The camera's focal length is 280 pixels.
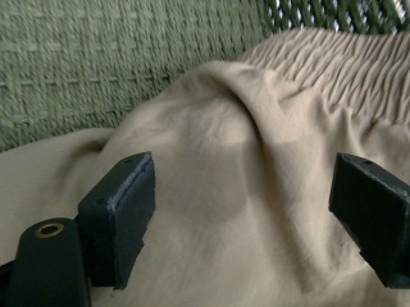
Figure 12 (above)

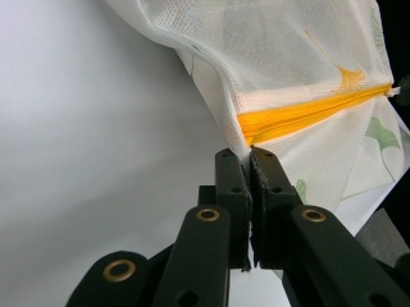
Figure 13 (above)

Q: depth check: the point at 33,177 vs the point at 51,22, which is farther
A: the point at 51,22
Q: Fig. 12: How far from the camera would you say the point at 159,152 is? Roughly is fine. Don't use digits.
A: seventeen centimetres
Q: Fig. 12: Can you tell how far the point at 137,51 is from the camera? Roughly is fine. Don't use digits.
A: twenty-one centimetres
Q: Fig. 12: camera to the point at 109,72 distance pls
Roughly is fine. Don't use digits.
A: nineteen centimetres
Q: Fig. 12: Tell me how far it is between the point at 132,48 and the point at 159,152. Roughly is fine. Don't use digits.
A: nine centimetres
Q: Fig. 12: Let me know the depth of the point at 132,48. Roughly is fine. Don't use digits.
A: twenty-one centimetres
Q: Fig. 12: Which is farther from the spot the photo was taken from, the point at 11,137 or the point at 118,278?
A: the point at 11,137
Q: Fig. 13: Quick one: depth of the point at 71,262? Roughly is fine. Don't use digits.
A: twelve centimetres
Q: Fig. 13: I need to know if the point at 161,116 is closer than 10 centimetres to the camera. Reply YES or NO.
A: NO
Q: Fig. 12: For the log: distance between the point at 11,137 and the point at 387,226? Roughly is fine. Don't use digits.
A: nineteen centimetres
